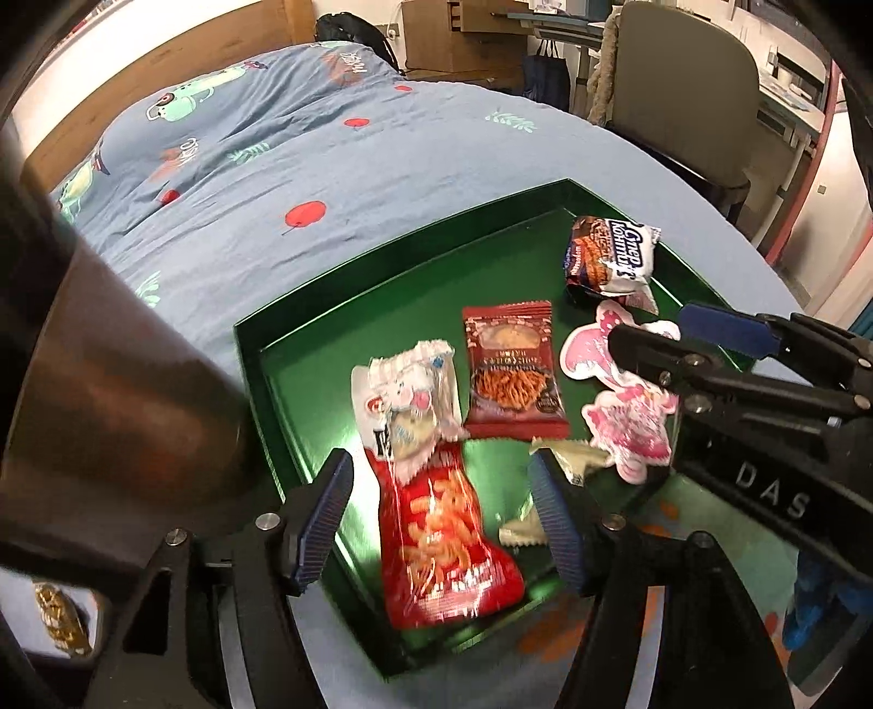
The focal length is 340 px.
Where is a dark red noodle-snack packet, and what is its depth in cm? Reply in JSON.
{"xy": [513, 387], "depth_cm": 17.7}
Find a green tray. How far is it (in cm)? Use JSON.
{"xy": [401, 294], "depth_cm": 22.6}
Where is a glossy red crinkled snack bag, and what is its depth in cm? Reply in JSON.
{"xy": [443, 572], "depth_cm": 13.2}
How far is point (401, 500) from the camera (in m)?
0.151
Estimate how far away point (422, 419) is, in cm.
15.1
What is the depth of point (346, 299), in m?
0.224
